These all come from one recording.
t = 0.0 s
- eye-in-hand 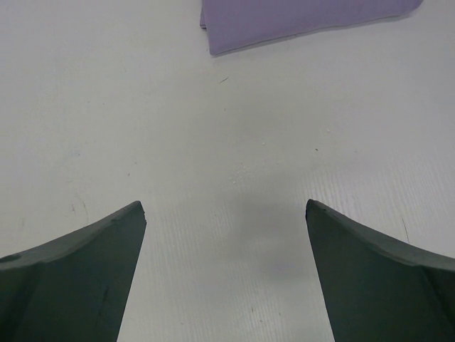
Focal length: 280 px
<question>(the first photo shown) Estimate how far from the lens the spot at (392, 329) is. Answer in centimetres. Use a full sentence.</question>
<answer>The spot at (392, 329) is at a depth of 7.3 cm.</answer>
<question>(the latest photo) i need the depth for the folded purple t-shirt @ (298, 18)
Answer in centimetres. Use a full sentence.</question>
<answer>The camera is separated from the folded purple t-shirt @ (298, 18) by 32.9 cm.</answer>
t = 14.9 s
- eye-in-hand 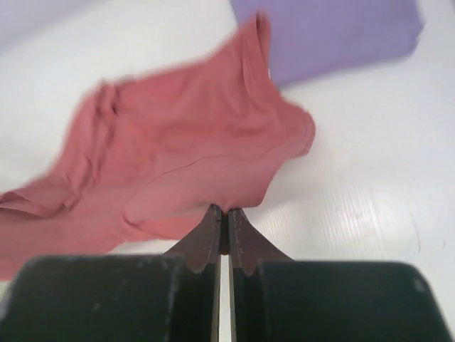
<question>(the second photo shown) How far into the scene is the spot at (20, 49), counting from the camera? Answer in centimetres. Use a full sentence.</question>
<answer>Relative to the camera, the spot at (20, 49) sits at a depth of 64.9 cm.</answer>
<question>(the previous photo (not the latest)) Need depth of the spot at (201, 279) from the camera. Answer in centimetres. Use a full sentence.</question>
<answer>Relative to the camera, the spot at (201, 279) sits at a depth of 30.1 cm.</answer>
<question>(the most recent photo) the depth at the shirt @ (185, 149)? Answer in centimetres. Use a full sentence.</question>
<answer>From the lens, the shirt @ (185, 149) is about 45.9 cm away.</answer>
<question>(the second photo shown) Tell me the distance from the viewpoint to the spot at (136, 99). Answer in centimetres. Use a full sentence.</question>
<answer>In camera coordinates, the spot at (136, 99) has a depth of 49.7 cm.</answer>
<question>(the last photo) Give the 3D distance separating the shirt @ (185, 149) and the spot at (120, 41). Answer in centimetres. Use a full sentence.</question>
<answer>The distance separating the shirt @ (185, 149) and the spot at (120, 41) is roughly 30.1 cm.</answer>
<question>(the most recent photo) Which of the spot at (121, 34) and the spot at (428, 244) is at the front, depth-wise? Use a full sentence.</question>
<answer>In the depth comparison of the spot at (121, 34) and the spot at (428, 244), the closer one is the spot at (428, 244).</answer>
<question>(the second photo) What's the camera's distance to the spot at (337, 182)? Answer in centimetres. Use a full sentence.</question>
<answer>The distance from the camera to the spot at (337, 182) is 38.9 cm.</answer>
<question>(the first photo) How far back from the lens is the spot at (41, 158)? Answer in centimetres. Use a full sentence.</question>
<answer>From the lens, the spot at (41, 158) is about 37.9 cm away.</answer>
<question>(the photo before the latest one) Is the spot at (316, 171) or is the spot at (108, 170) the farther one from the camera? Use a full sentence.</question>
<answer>Between the spot at (316, 171) and the spot at (108, 170), the object deeper in the scene is the spot at (108, 170).</answer>
